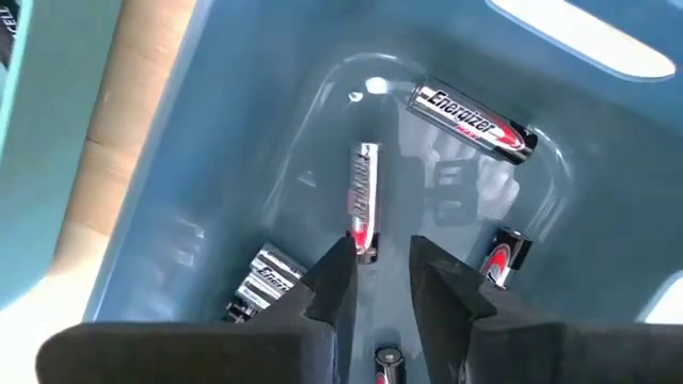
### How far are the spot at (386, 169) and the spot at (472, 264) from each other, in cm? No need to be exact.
Approximately 6 centimeters.

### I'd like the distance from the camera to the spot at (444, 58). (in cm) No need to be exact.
Approximately 13 centimeters.

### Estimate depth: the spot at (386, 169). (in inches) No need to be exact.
Approximately 6 inches.

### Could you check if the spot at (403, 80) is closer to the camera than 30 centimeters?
Yes.

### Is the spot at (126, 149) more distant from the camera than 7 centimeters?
Yes.

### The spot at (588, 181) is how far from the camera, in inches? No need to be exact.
Approximately 5 inches.

